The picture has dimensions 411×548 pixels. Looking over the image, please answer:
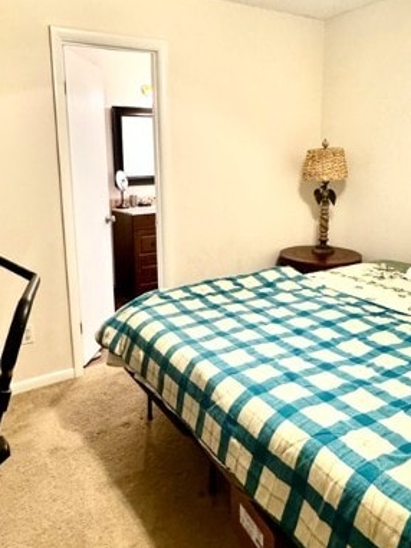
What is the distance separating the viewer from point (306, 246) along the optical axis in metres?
3.52

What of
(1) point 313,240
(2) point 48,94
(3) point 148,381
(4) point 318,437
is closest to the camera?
(4) point 318,437

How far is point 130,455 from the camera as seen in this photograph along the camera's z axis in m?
2.09

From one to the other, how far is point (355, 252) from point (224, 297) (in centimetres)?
160

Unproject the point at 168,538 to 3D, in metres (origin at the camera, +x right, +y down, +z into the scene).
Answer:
(-0.14, 0.96, 1.67)

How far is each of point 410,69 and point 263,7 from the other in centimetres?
111

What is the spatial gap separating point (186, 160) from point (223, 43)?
0.87 m

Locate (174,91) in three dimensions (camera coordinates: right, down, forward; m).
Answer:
(-0.21, -1.22, 2.72)

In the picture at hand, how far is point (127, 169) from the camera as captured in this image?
428 cm

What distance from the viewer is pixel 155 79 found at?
8.75ft

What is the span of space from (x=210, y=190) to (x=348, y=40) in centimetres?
157

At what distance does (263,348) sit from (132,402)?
1.19 metres

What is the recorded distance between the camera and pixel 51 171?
242cm

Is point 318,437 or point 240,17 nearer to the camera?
point 318,437

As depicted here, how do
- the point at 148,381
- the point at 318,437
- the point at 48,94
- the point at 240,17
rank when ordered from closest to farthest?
the point at 318,437
the point at 148,381
the point at 48,94
the point at 240,17

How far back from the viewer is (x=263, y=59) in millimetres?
3053

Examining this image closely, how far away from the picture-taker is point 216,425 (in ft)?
4.58

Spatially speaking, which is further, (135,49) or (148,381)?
(135,49)

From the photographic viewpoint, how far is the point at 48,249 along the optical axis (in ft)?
8.24

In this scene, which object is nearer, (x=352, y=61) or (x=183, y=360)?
(x=183, y=360)

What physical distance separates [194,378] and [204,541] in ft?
2.06

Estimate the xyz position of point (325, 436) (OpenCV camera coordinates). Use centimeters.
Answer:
(31, 41, 115)

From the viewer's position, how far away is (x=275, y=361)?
5.03 feet
